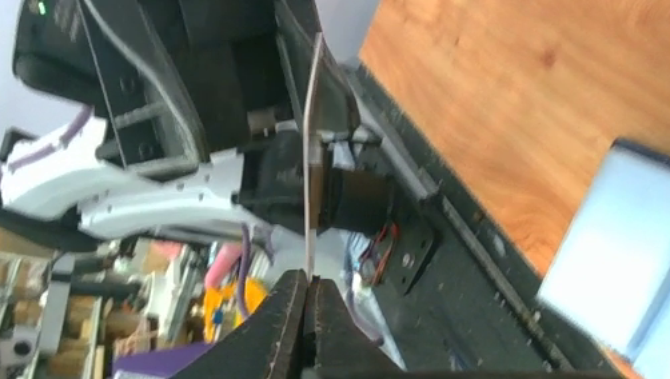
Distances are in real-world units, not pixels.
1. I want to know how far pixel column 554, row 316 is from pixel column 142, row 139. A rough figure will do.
About 27 cm, straight-line.
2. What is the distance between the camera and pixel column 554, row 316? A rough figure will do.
I'd estimate 36 cm.
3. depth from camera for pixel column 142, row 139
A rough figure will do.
It's 26 cm away.
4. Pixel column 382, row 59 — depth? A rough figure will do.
Looks like 67 cm.
